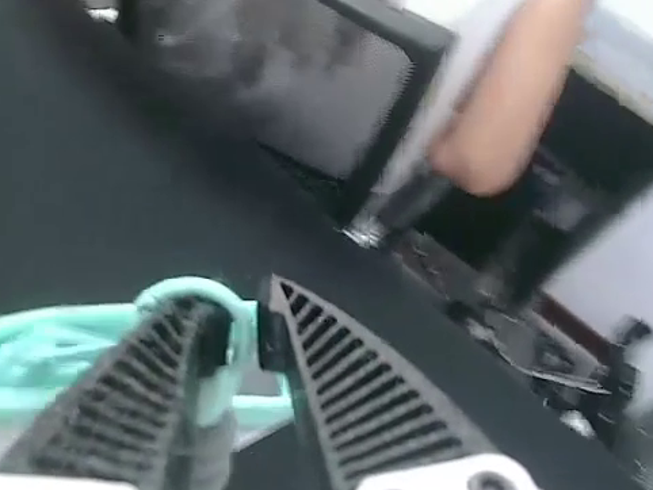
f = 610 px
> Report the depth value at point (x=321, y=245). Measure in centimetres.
53.9 cm
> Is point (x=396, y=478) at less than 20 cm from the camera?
Yes
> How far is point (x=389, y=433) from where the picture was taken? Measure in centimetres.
9.0 cm
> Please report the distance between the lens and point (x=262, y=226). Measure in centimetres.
52.3 cm
